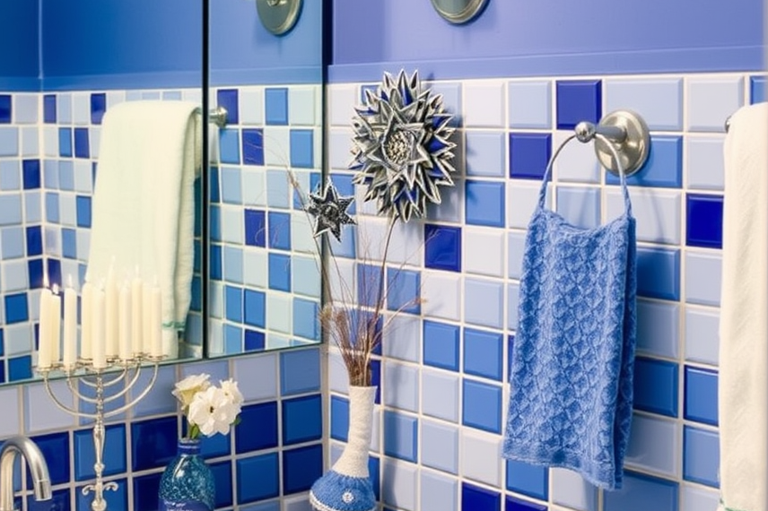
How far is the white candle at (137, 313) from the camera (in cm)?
185.7
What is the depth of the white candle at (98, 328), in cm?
180.0
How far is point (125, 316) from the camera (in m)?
1.84
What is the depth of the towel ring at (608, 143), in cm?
161.7
